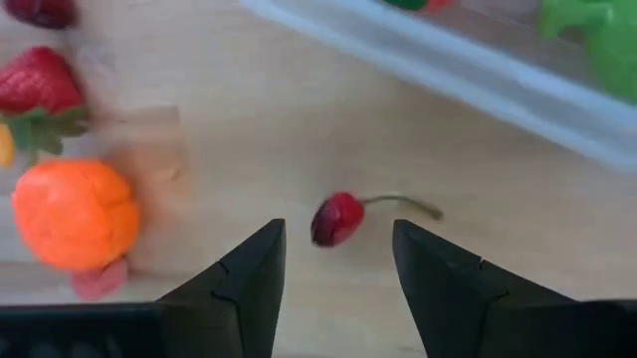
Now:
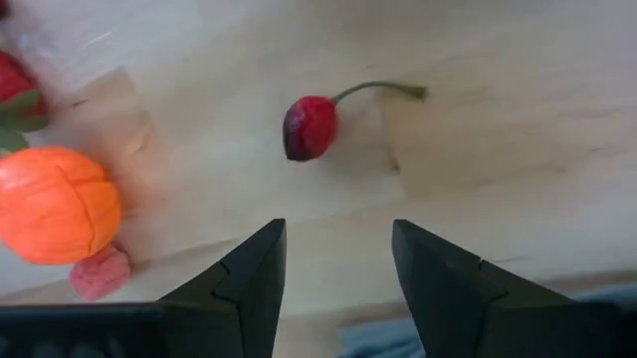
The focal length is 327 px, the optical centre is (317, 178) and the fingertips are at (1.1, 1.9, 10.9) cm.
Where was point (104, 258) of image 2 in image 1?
[107, 266]
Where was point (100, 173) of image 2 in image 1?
[126, 191]
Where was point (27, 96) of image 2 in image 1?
[76, 109]
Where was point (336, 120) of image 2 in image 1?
[363, 222]
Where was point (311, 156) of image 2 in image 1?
[333, 244]
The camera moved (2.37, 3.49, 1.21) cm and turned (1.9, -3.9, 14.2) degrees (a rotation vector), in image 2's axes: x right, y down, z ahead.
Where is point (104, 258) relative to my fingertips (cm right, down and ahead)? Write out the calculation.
Same point in image 1: (107, 266)
Lens distortion: small
With the camera's turn undone = (107, 266) rotated by (-1.9, 3.9, -14.2) degrees = (163, 319)
Parallax in y = 319 − 258 = 61 px
Pixels from centre = 319 − 178 = 141 px
Depth = (focal length × move down − pixels from centre × move ahead) / parallax = (327 × 3.49 − 141 × 1.21) / 61 = (1141.23 − 170.61) / 61 = 970.62 / 61 = 15.9 cm
Right of the camera = (x − centre x) × depth / focal length = (104 − 317) × 15.9 / 327 = -10.4 cm
Down from the camera = (y − centre y) × depth / focal length = (258 − 178) × 15.9 / 327 = 3.9 cm
From the fingertips = (right, down, depth) − fingertips = (-10.4, 3.9, 15.9) − (1.1, 1.9, 10.9) = (-11.5, 2.0, 5.0) cm
If I closed now, would that point be between the fingertips? no
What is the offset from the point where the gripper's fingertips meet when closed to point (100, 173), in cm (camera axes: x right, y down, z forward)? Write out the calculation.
Same point in image 1: (126, 191)
Lens distortion: small
With the camera's turn undone = (126, 191) rotated by (-1.9, 3.9, -14.2) degrees = (164, 243)
Parallax in y = 243 − 173 = 70 px
Pixels from centre = 243 − 178 = 65 px
Depth = (focal length × move down − pixels from centre × move ahead) / parallax = (327 × 3.49 − 65 × 1.21) / 70 = (1141.23 − 78.65) / 70 = 1062.58 / 70 = 15.2 cm
Right of the camera ≈ -10.3 cm
Down from the camera ≈ -0.2 cm
From the fingertips = (right, down, depth) − fingertips = (-10.3, -0.2, 15.2) − (1.1, 1.9, 10.9) = (-11.4, -2.1, 4.3) cm
If I closed now, would that point be between the fingertips? no
